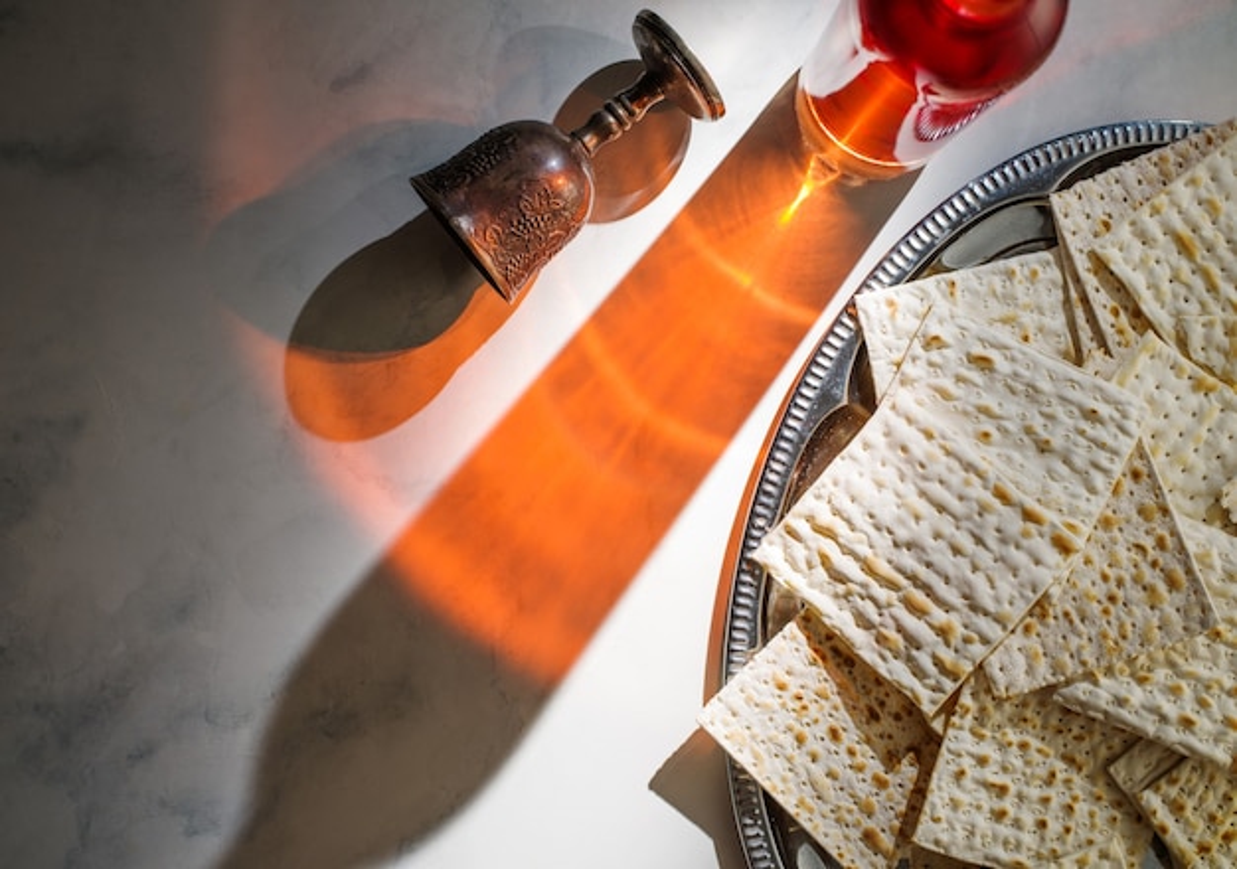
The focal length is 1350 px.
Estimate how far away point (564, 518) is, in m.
0.569
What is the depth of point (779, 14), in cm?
58.8
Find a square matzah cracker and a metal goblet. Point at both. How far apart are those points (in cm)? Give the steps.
Square matzah cracker: at (953, 504), depth: about 52.1 cm
Metal goblet: at (554, 164), depth: about 52.6 cm
Gap across the image: about 20.3 cm
Depth gap = 52.6 - 52.1 = 0.5 cm
Straight-line distance = sqrt(gap across the image^2 + depth gap^2) = sqrt(20.3^2 + 0.5^2) = 20.3 cm
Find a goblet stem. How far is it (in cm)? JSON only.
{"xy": [619, 113], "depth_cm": 54.4}
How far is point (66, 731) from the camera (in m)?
0.553
